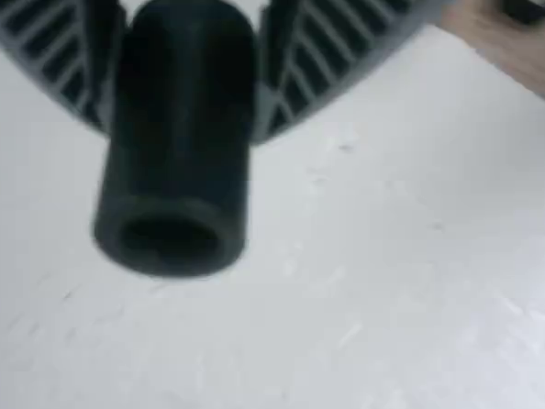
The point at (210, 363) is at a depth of 26.7 centimeters.
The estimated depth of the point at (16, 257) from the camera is 25.9 centimeters.
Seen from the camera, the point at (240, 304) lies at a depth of 26.4 centimeters.
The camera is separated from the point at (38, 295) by 26.1 centimeters.
